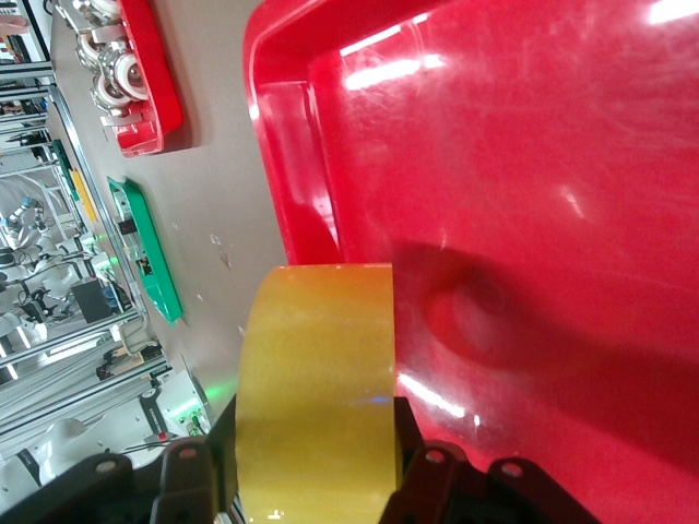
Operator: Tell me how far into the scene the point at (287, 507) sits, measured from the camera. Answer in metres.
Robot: roughly 0.127 m
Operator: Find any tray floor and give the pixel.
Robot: (523, 217)
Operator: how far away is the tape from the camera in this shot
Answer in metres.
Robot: roughly 0.131 m
